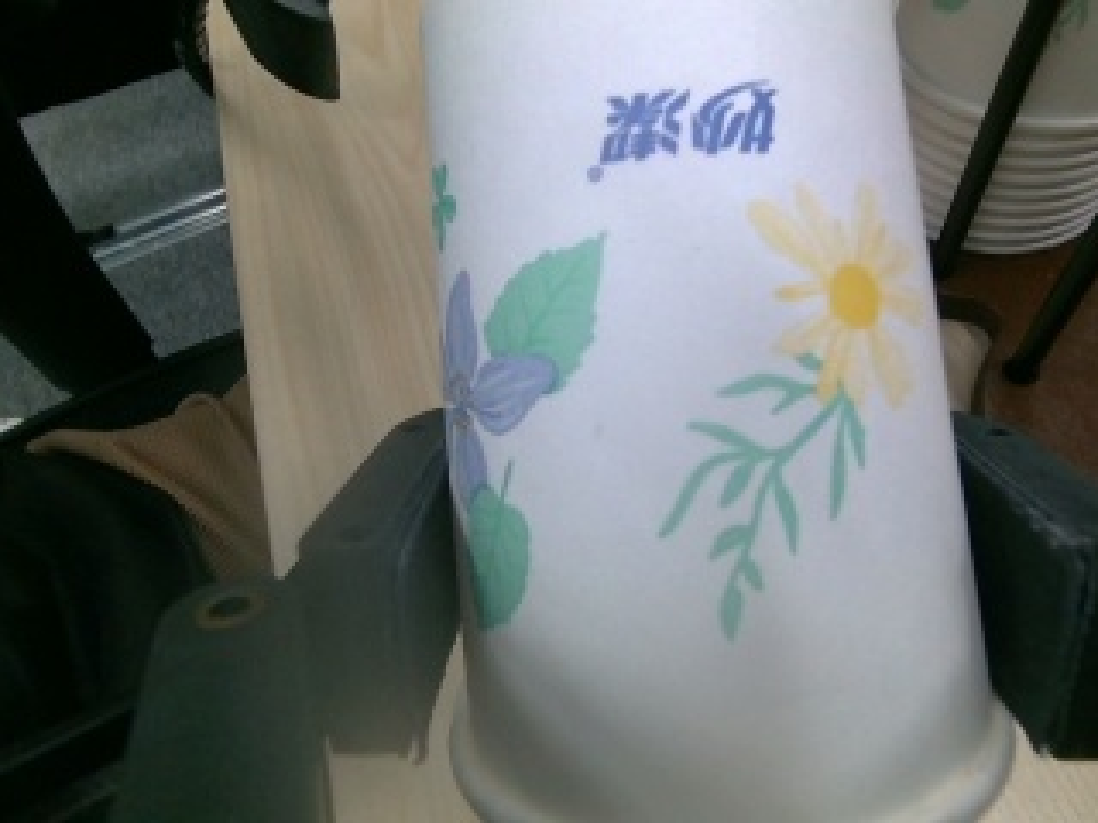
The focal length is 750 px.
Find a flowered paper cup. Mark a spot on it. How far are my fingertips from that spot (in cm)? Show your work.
Where the fingertips would meet: at (689, 454), depth ~ 11.2 cm
Flowered paper cup: at (725, 653), depth ~ 5.3 cm
Forward = object depth - fingertip depth = 5.3 - 11.2 = -5.9 cm
Right of the fingertips ~ -0.2 cm
Down from the fingertips ~ 1.1 cm
Distance = sqrt(forward**2 + right**2 + down**2) = sqrt((-5.9)**2 + (-0.2)**2 + 1.1**2) = 6.0 cm
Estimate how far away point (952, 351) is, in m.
0.209
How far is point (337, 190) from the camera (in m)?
0.273
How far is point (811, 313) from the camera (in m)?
0.056
